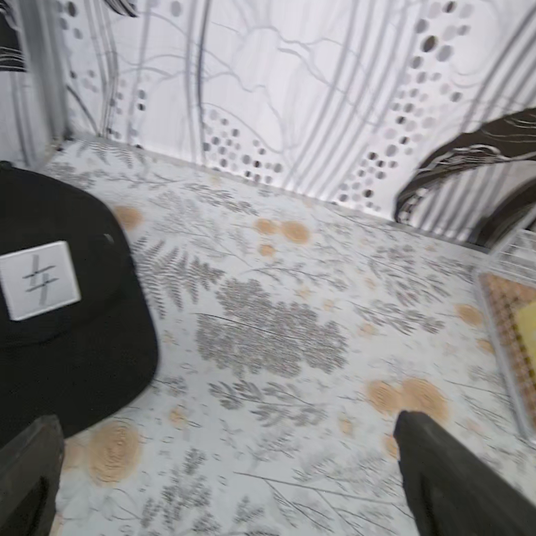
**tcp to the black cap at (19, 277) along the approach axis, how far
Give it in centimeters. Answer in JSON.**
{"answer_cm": 16.5}

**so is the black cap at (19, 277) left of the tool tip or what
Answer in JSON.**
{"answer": true}

